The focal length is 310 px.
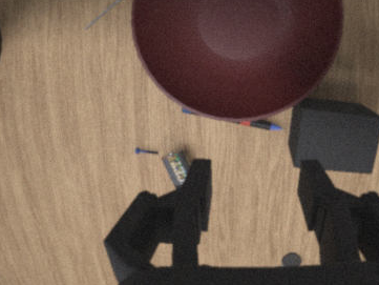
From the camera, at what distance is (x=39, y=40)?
1.104 feet

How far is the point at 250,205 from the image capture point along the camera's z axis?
336 mm

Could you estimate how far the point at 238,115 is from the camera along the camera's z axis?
0.26 m

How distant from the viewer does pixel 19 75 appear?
357 millimetres

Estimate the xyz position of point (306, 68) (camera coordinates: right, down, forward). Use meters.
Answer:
(0.103, -0.066, 0.252)

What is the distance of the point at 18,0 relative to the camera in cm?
32.8

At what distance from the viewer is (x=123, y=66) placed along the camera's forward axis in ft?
1.05

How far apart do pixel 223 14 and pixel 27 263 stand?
50.5 cm

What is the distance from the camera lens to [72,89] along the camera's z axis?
344 millimetres

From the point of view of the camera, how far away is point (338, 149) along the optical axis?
9.06 inches

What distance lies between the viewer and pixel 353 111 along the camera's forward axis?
22.7 cm

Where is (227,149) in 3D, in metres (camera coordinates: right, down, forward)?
(0.040, 0.008, 0.322)

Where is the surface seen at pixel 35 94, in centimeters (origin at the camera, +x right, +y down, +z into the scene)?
(-20.1, -5.8, 35.9)
